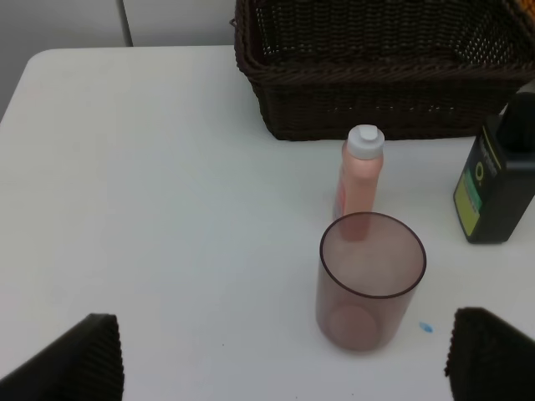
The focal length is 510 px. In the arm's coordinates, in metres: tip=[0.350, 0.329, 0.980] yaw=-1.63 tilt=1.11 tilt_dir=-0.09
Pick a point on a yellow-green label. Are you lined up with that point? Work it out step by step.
Yellow-green label: pixel (471, 187)
Spot straight below the gripper: below the picture
Offset right in the picture ≈ 0.185 m
Offset up in the picture ≈ 0.239 m
Picture right, in the arm's axes = (cos(yaw), sin(yaw)) = (cos(-1.63), sin(-1.63)) = (-0.059, -0.998)
Picture up, in the arm's axes = (-sin(yaw), cos(yaw)) = (0.998, -0.059)
Move = offset right × picture right + offset up × picture up = 0.185 × (-0.059, -0.998) + 0.239 × (0.998, -0.059) = (0.228, -0.199) m
Goal = tip + move = (0.350, 0.329) + (0.228, -0.199) = (0.578, 0.130) m
Length of the move = √(0.228² + (-0.199)²) = 0.303 m
Lined up (within 0.02 m)? 0.303 ≥ 0.02, so no
